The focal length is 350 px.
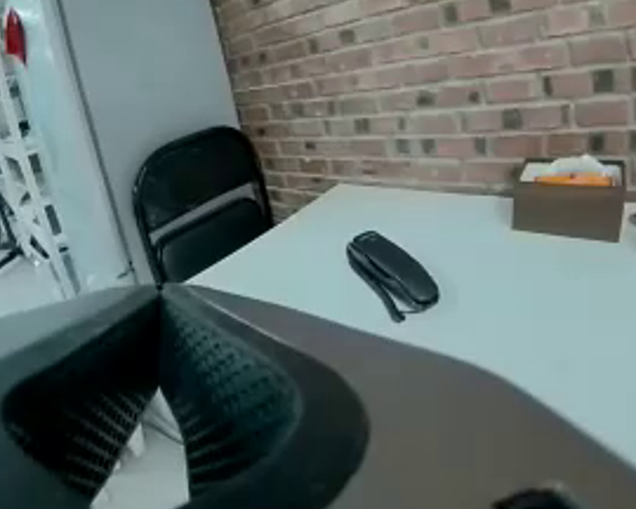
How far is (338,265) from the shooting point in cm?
74.5

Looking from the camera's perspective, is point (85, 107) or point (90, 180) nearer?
point (85, 107)

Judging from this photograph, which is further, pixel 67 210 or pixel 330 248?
pixel 67 210

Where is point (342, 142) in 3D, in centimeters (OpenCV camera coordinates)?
(8.0, -30.5, 101.1)

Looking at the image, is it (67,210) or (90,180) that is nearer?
(90,180)

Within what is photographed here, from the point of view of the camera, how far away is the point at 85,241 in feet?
3.099

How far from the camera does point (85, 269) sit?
1.055m

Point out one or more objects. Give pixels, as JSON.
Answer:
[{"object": "small brown box", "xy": [568, 199]}]

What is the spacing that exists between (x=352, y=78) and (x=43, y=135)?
3.072 ft

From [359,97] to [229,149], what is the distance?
39.1cm

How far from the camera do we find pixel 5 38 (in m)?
0.596

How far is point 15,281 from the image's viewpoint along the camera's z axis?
224.2 cm

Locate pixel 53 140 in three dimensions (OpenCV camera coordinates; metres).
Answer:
(-0.729, -0.280, 0.775)

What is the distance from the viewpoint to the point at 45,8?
1.627 feet

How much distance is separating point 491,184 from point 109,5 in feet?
3.399

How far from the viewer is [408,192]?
0.972 m

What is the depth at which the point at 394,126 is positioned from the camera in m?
0.907

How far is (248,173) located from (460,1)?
72.4cm
